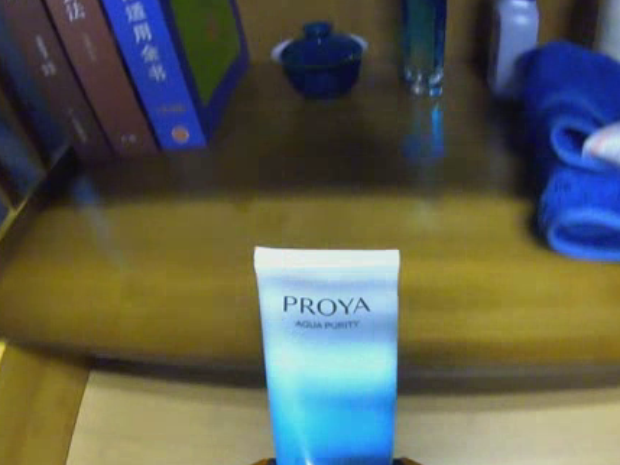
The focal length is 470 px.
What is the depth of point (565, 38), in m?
0.353
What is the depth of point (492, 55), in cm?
31.9
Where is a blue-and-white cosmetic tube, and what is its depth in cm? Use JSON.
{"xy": [328, 392], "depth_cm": 13.1}
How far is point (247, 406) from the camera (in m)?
0.317
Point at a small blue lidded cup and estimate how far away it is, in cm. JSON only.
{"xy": [321, 59], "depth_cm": 31.5}
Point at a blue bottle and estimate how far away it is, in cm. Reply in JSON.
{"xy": [422, 20], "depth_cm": 29.1}
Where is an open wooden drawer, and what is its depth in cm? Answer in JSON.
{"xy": [560, 449], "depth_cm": 27.1}
